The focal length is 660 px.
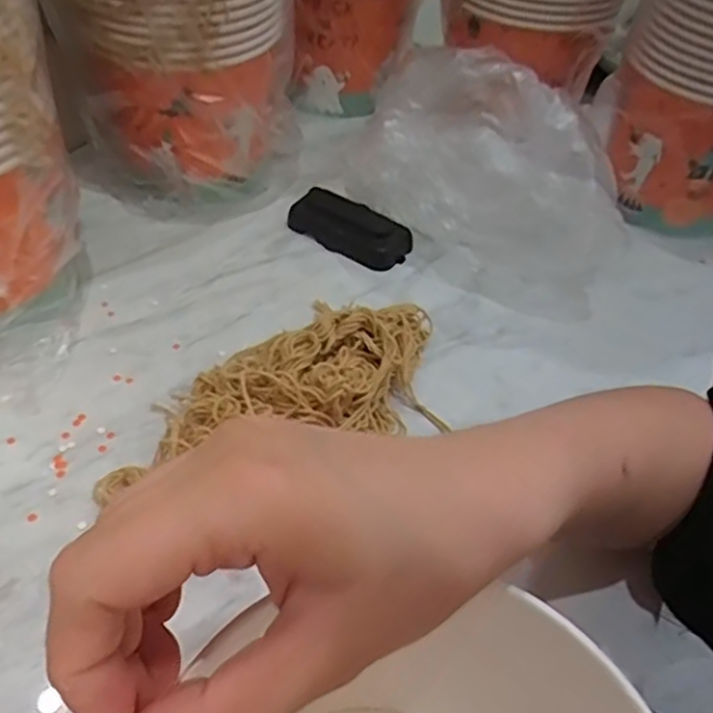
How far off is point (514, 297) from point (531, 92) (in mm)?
162

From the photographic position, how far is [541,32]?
0.596 meters

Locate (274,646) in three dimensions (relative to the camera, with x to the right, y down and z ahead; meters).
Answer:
(-0.021, 0.074, 0.168)

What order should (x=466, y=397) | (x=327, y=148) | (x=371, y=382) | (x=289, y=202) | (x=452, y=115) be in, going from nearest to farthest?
(x=371, y=382), (x=466, y=397), (x=452, y=115), (x=289, y=202), (x=327, y=148)

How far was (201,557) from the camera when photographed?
0.502ft

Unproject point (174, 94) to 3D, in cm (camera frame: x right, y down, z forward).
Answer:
(-13.5, -19.4, 48.6)

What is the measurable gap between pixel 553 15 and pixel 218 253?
36.0cm

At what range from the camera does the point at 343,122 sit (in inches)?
27.97

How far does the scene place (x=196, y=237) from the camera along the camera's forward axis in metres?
0.556

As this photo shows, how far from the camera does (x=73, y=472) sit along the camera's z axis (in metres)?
0.399

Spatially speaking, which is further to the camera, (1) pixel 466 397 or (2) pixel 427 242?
(2) pixel 427 242

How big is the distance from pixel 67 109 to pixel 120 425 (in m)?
0.297

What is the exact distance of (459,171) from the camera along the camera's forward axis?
52.7 cm

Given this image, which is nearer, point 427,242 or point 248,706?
point 248,706

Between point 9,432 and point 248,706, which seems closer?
point 248,706

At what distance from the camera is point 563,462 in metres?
0.240

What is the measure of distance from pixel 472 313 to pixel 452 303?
0.020 metres

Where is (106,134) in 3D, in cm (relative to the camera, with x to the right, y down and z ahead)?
(-21.3, -19.0, 56.0)

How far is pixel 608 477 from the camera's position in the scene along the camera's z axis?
255mm

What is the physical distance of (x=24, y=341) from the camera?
44.9cm

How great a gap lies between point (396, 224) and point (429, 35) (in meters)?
0.304

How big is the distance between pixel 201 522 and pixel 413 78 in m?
0.491

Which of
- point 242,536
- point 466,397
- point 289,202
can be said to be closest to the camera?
point 242,536
